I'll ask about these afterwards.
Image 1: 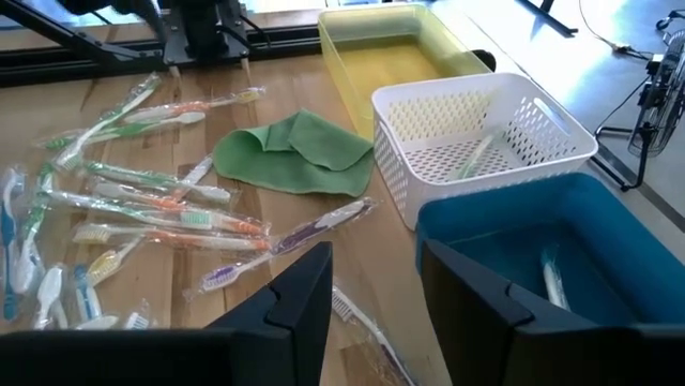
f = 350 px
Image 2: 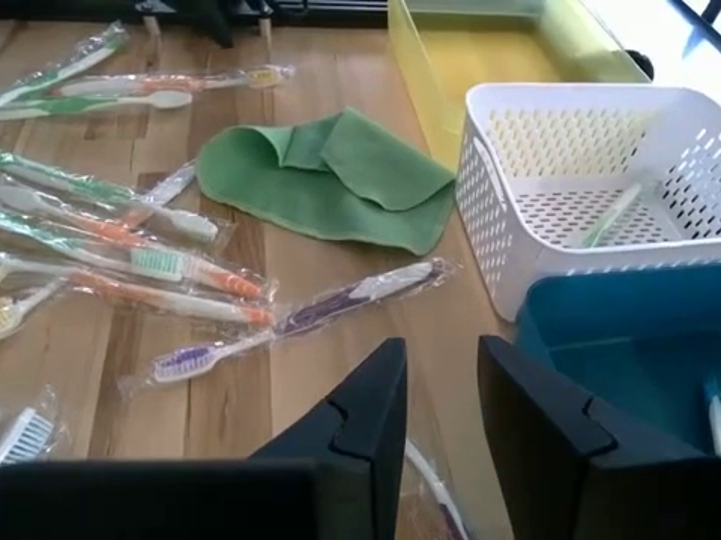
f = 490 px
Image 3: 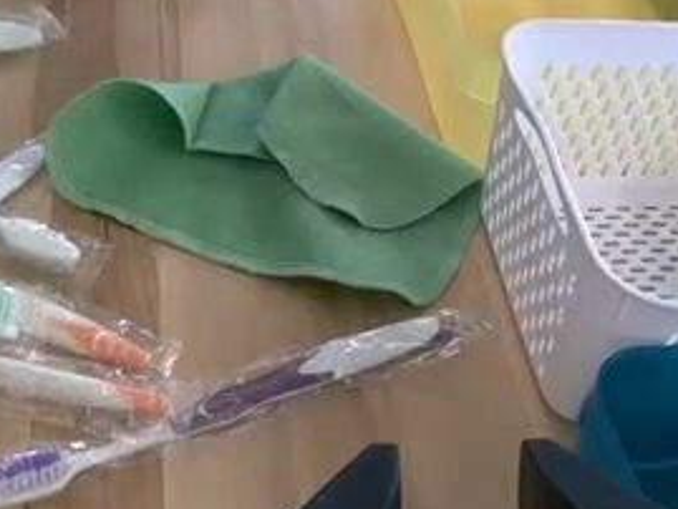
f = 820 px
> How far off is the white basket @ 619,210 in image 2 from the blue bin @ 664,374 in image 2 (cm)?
12.9
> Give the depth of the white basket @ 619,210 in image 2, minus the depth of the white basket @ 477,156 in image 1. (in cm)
-6.3
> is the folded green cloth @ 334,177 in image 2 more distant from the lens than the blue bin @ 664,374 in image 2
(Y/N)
Y.
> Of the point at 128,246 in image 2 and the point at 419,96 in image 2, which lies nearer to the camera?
point at 128,246 in image 2
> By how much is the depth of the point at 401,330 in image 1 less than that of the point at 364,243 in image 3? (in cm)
5.7
